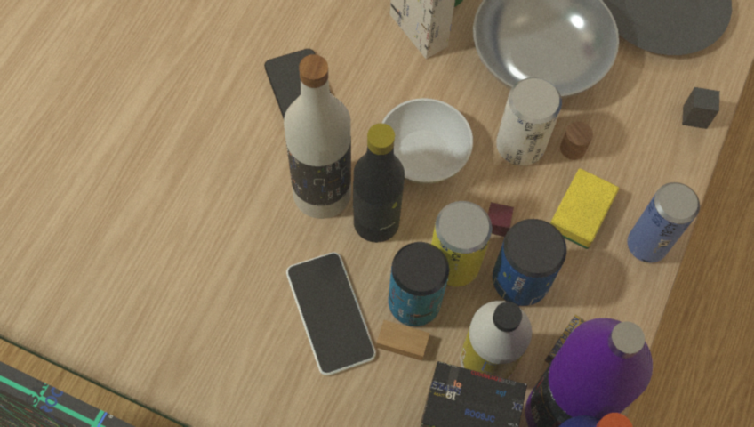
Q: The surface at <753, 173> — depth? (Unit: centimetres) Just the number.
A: 231
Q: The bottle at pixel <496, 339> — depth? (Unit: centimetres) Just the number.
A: 107
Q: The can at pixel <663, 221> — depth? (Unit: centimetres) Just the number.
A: 115
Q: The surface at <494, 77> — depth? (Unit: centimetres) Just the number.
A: 131
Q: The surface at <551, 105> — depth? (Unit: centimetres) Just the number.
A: 121
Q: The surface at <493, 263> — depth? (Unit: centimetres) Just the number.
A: 125
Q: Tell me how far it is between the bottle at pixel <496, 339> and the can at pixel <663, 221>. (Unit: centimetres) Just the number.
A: 25
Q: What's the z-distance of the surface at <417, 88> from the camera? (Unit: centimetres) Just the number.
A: 136
